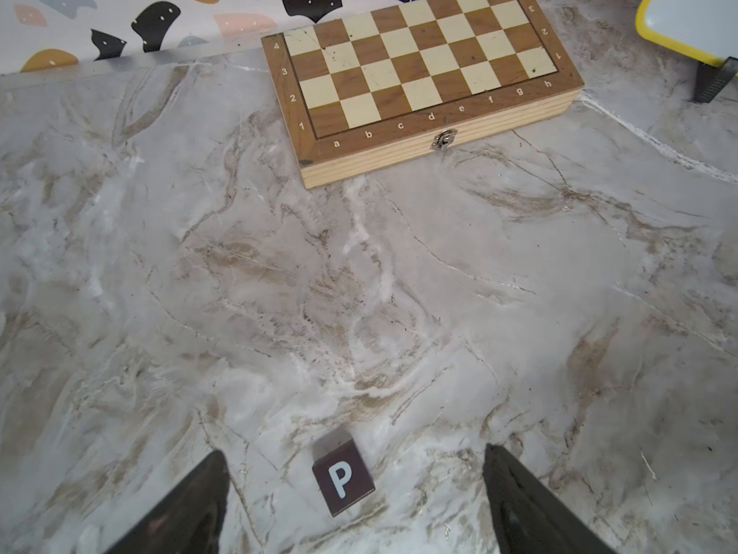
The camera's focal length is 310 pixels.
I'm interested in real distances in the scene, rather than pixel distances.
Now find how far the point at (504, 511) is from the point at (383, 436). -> 0.137 m.
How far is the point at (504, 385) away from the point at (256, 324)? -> 0.182 m.
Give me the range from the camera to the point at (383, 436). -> 0.208 m.
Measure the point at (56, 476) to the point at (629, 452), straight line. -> 0.380 m.
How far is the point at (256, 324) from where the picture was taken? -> 0.223 m.
